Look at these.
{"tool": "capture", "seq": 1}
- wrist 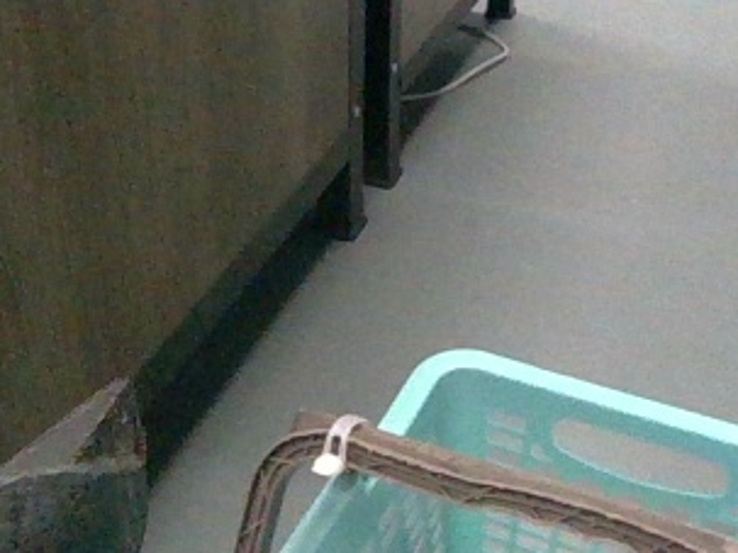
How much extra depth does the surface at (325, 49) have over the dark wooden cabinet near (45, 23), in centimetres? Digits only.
38.0

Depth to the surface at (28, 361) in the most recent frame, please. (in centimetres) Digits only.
56.7

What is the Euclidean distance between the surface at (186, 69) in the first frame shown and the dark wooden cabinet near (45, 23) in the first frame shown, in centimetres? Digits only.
15.5

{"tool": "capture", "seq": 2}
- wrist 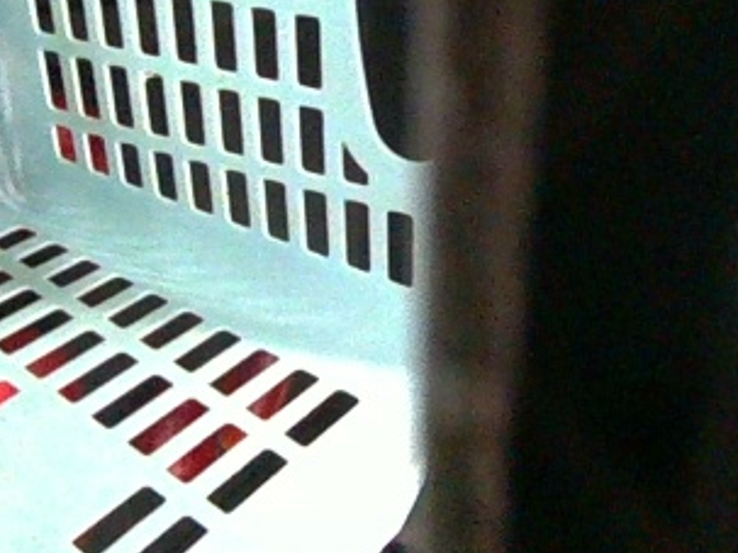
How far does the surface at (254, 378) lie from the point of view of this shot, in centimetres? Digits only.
28.0

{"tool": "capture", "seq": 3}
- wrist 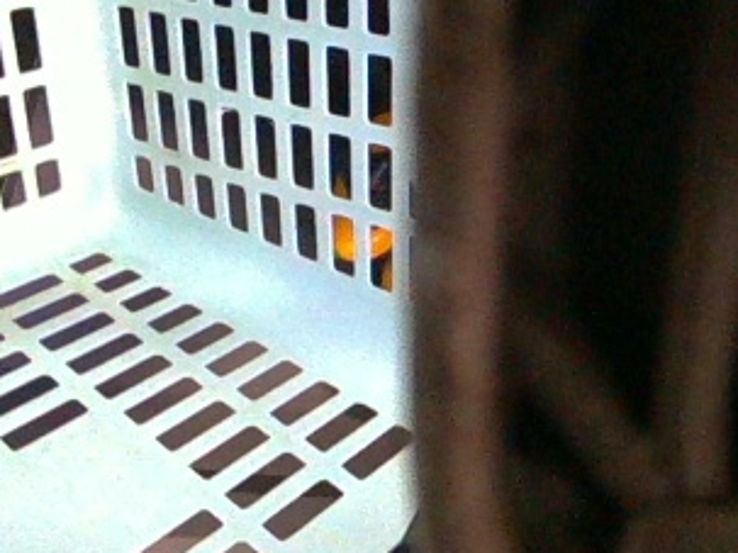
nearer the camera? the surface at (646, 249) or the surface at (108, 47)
surface at (646, 249)

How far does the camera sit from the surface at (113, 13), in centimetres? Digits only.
28.3

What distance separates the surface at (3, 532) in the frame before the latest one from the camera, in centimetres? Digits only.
23.9

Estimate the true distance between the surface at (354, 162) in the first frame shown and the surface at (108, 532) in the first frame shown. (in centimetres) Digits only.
94.6

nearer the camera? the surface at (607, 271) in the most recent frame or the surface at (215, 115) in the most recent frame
surface at (607, 271) in the most recent frame

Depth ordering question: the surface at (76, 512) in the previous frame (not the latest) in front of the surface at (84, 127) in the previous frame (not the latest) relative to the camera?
yes

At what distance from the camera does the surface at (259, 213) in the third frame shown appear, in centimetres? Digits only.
28.0

